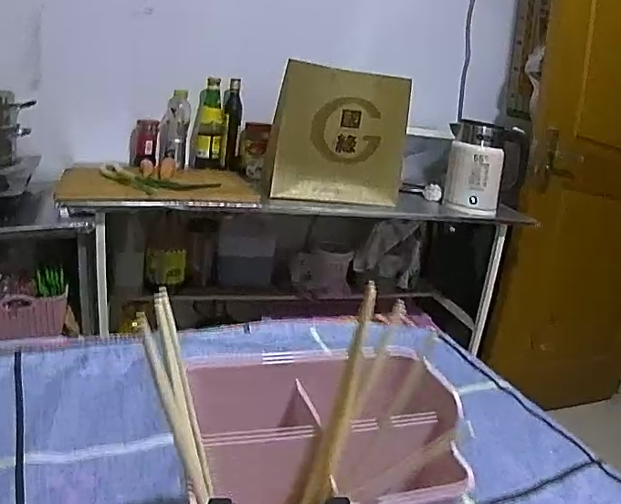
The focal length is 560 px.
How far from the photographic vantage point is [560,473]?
441 millimetres

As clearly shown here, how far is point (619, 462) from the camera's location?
162.5 cm

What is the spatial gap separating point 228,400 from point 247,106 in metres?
1.402

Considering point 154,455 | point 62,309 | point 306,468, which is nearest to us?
point 306,468

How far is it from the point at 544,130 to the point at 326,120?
68.6 centimetres

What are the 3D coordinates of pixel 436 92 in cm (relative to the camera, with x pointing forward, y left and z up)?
(177.3, -41.2, 53.6)

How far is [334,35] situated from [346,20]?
0.204 feet

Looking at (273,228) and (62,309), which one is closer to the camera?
(62,309)

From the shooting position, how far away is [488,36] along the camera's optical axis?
176.0cm

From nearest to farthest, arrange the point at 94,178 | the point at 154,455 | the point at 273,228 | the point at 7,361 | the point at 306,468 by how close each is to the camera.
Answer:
the point at 306,468 → the point at 154,455 → the point at 7,361 → the point at 94,178 → the point at 273,228

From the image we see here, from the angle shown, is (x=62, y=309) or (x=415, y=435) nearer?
(x=415, y=435)

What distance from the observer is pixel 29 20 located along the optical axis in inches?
52.25

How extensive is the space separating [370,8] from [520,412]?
4.661 feet

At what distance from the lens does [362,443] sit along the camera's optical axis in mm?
287

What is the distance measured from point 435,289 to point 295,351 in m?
1.245

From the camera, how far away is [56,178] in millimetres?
1483

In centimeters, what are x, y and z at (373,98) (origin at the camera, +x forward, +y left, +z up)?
(121.9, -13.9, 34.7)

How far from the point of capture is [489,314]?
1.668 meters

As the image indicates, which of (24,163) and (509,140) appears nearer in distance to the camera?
(24,163)

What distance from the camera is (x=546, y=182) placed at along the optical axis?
1528mm

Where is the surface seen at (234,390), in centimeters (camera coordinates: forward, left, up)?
(30.7, 4.3, -7.7)

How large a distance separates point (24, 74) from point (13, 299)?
687 millimetres

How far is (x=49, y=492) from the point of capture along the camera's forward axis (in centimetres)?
35.1
